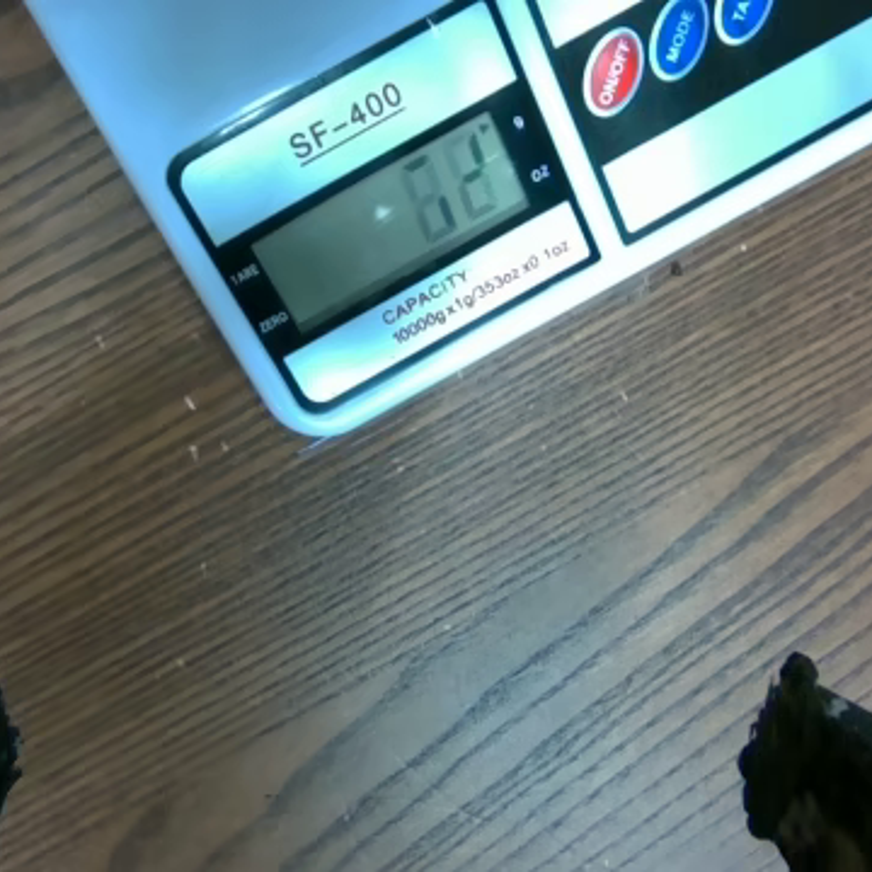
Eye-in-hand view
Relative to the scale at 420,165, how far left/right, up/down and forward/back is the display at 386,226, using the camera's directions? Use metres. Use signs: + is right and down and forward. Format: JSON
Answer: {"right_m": -0.01, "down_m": 0.01, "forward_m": 0.00}
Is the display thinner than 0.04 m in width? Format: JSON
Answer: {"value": true}
